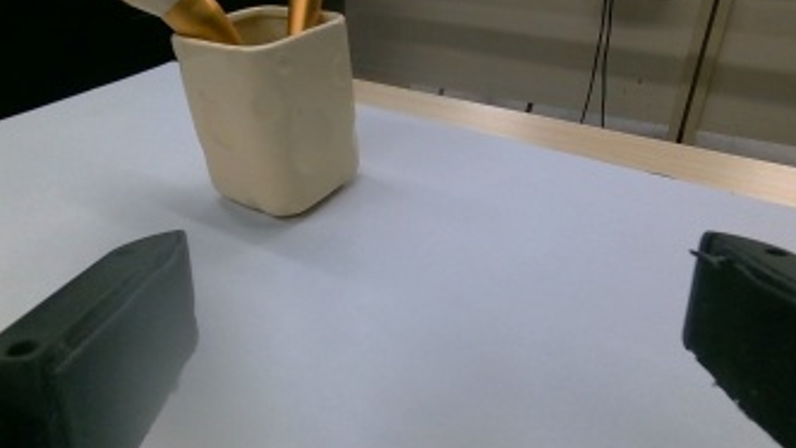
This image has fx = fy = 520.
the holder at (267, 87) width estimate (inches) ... 3.7
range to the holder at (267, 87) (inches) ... 10.7
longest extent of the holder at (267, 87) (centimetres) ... 13.7
